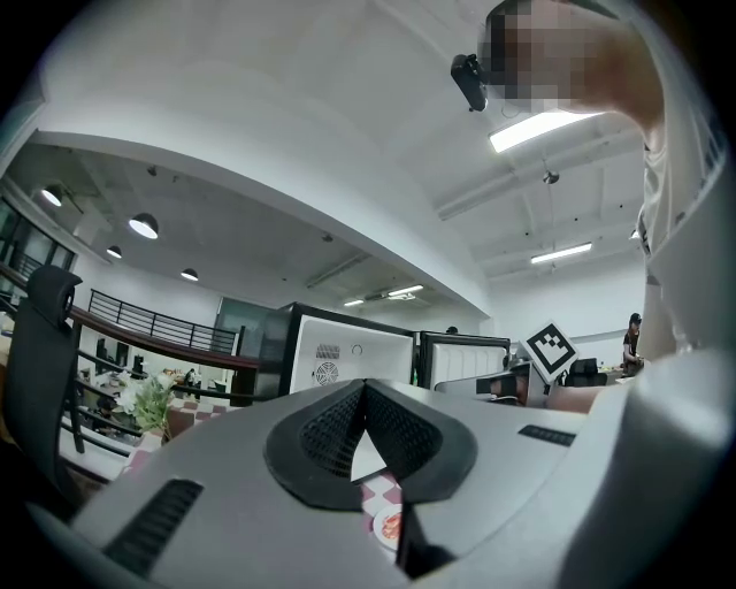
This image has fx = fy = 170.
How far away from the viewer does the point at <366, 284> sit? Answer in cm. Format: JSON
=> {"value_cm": 513.7}
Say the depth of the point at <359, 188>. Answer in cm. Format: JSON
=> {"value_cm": 164.6}
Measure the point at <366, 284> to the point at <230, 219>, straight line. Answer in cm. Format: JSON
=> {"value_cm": 373.6}
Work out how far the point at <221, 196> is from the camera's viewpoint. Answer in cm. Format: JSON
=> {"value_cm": 203.1}
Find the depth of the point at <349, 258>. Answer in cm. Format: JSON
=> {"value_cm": 379.7}
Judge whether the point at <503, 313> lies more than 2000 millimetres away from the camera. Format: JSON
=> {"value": true}
